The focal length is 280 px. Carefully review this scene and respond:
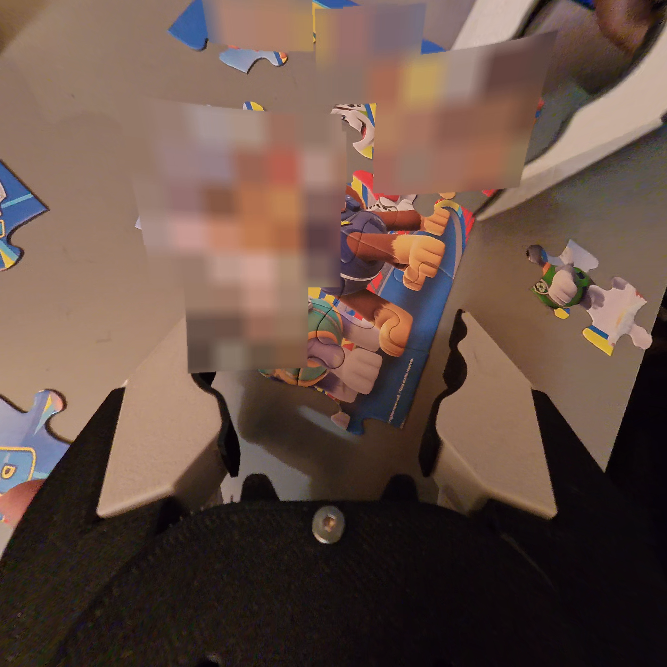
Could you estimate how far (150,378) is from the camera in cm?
8.7

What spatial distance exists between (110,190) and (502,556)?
22.2 cm

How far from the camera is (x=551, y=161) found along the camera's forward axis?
0.116 metres

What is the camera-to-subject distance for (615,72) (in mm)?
195

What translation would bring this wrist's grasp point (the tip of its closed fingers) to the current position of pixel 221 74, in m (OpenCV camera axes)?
(-0.070, -0.147, 0.022)

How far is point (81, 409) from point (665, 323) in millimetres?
449

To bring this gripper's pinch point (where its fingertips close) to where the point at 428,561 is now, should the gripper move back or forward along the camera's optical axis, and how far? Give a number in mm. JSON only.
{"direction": "back", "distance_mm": 107}

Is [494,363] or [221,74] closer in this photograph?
[494,363]

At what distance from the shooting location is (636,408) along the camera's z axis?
0.186 m

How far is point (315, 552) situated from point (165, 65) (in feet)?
0.850

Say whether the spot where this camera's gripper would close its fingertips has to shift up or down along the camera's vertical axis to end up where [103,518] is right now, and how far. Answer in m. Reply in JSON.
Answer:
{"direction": "down", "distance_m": 0.050}

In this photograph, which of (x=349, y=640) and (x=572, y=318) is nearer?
(x=349, y=640)

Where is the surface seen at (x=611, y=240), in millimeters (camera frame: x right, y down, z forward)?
(171, -57, 172)

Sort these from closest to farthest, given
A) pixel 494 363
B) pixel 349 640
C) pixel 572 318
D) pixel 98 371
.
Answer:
pixel 349 640 < pixel 494 363 < pixel 98 371 < pixel 572 318

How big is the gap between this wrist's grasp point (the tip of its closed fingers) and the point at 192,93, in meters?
0.159

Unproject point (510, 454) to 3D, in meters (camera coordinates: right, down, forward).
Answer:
(0.042, 0.029, 0.066)

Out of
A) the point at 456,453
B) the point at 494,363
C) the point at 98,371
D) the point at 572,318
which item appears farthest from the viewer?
the point at 572,318

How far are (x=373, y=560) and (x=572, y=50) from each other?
323mm

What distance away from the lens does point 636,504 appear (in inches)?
6.13

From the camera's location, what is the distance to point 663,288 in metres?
0.169

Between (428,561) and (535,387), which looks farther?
(535,387)

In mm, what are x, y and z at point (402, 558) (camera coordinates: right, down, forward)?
(11, 37, 46)

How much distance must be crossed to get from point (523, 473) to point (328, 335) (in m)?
0.104

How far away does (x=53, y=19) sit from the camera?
173mm

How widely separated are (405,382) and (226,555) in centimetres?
11.8

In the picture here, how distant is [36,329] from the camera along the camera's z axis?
5.56 inches

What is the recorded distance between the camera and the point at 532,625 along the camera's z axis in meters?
0.040
